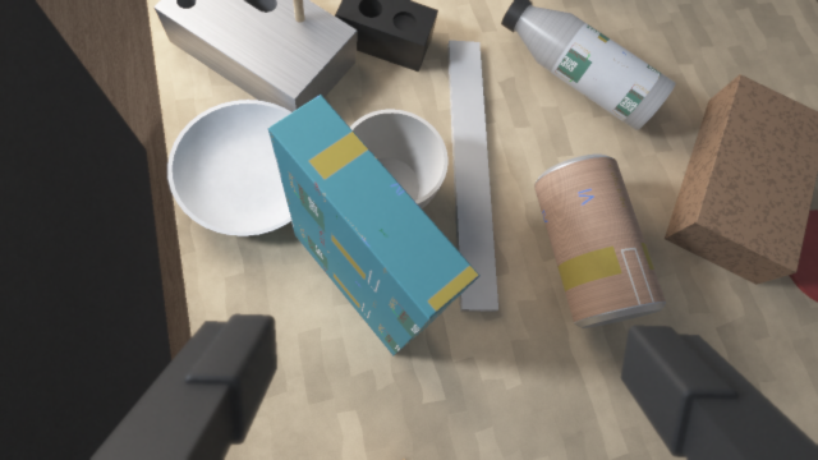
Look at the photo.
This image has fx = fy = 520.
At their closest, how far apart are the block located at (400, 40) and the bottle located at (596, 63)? 6.1 cm.
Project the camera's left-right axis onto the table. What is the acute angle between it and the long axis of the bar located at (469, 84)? 89°.
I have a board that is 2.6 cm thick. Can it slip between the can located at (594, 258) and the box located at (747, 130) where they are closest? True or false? True.
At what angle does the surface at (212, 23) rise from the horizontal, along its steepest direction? 0°.
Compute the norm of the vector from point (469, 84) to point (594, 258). 19.5 cm.
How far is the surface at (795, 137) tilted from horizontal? 0°.
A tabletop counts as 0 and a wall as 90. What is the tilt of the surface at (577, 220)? 45°.
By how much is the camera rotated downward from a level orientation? 70°.
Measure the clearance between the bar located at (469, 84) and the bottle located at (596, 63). 2.5 cm.
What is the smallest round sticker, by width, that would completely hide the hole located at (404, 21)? 2.1 cm.
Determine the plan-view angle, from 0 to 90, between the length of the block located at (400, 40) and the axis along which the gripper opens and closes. 16°.
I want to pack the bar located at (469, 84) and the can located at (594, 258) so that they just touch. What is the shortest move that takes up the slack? 3.6 cm.
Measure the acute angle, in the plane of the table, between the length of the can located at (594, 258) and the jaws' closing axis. 77°.
